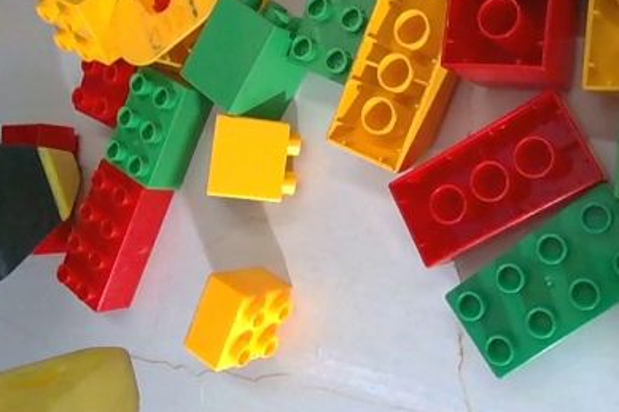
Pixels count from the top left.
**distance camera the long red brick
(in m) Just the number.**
0.277

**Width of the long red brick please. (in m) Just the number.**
0.037

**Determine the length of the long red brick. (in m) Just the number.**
0.059

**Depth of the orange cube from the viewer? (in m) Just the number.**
0.231

